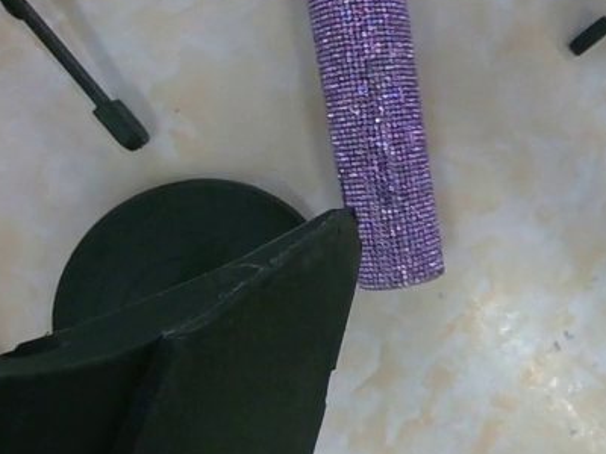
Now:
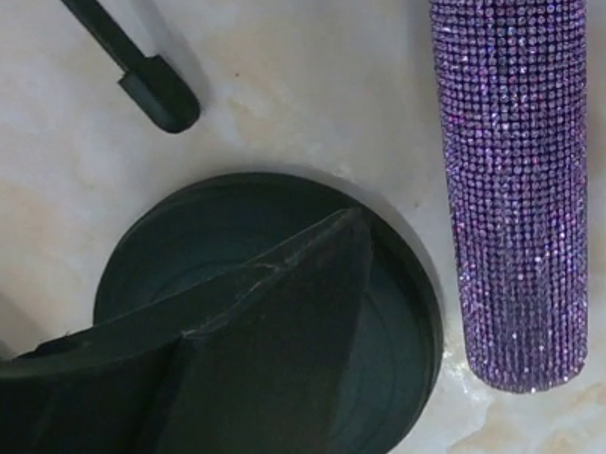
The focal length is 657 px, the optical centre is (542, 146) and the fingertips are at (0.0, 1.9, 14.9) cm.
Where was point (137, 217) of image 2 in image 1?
[91, 224]
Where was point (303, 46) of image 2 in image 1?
[226, 86]
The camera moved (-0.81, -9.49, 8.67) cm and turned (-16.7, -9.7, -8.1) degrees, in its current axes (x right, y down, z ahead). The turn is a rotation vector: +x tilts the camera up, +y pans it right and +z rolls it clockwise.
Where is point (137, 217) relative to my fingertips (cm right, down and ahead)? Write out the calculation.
In image 1: (91, 224)
Lens distortion: small
Without the rotation = (91, 224) rotated by (16.7, 9.7, 8.1) degrees = (239, -20)
Disparity in y = -20 − 217 = -237 px
Pixels from centre = -20 − 146 = -166 px
Depth = (focal length × move down − pixels from centre × move ahead) / disparity = (657 × (-9.49) − (-166) × 8.67) / (-237) = (-6234.93 − (-1439.22)) / (-237) = -4795.71 / (-237) = 20.2 cm
Right of the camera = (x − centre x) × depth / focal length = (137 − 542) × 20.2 / 657 = -12.5 cm
Down from the camera = (y − centre y) × depth / focal length = (217 − 146) × 20.2 / 657 = 2.2 cm
From the fingertips = (right, down, depth) − fingertips = (-12.5, 2.2, 20.2) − (0.0, 1.9, 14.9) = (-12.5, 0.3, 5.3) cm
Would the fingertips close on that exact spot? no
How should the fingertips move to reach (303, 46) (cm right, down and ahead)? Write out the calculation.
In image 1: (226, 86)
Lens distortion: small
Without the rotation = (226, 86) rotated by (16.7, 9.7, 8.1) degrees = (360, -146)
Disparity in y = -146 − 46 = -192 px
Pixels from centre = -146 − 146 = -292 px
Depth = (focal length × move down − pixels from centre × move ahead) / disparity = (657 × (-9.49) − (-292) × 8.67) / (-192) = (-6234.93 − (-2531.64)) / (-192) = -3703.29 / (-192) = 19.3 cm
Right of the camera = (x − centre x) × depth / focal length = (303 − 542) × 19.3 / 657 = -7.0 cm
Down from the camera = (y − centre y) × depth / focal length = (46 − 146) × 19.3 / 657 = -2.9 cm
From the fingertips = (right, down, depth) − fingertips = (-7.0, -2.9, 19.3) − (0.0, 1.9, 14.9) = (-7.0, -4.8, 4.4) cm
Would the fingertips close on that exact spot? no
